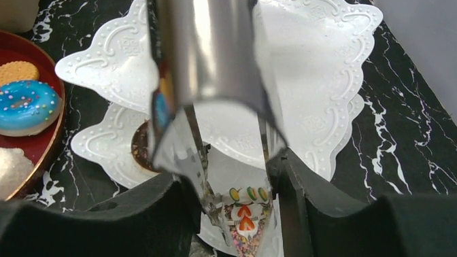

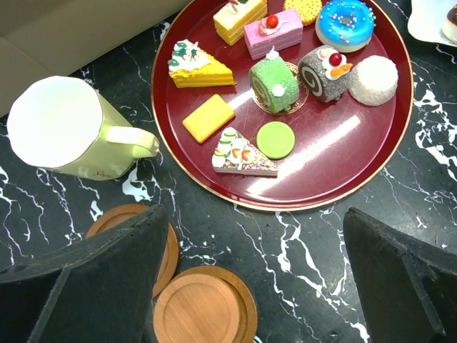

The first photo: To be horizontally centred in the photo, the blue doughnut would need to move right.
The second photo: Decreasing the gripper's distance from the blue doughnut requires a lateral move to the right.
